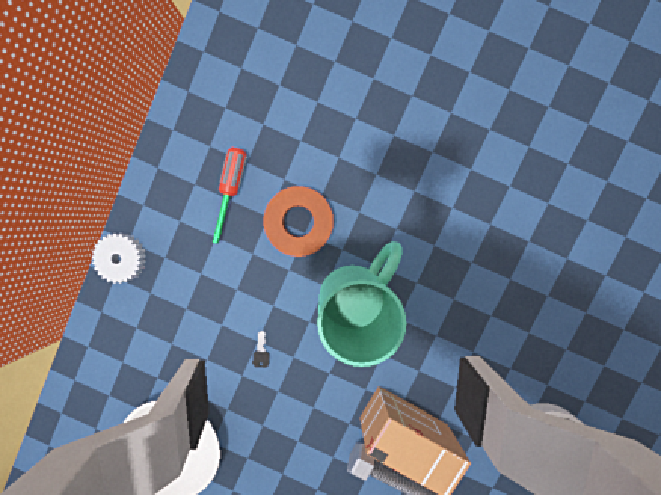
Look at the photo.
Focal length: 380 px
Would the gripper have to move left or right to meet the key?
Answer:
left
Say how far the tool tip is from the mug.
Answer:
28.2 centimetres
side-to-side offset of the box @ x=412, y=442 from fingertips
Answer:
9.1 centimetres to the right
